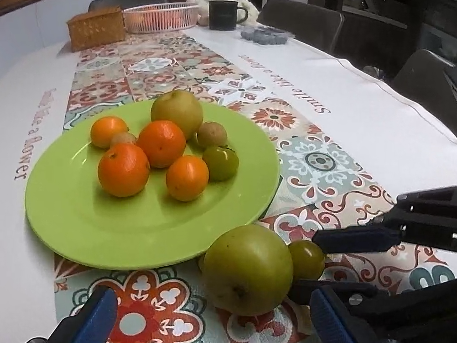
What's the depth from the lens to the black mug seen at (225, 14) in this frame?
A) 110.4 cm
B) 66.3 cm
B)
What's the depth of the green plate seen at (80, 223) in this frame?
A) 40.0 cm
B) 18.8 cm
B)
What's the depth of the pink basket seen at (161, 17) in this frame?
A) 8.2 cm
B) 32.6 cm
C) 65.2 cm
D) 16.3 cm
C)
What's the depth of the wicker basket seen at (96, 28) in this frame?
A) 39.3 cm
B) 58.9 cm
B)
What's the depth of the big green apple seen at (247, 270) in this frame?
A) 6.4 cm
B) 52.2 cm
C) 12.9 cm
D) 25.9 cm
C)
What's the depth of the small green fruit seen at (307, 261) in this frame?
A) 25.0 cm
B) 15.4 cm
B)
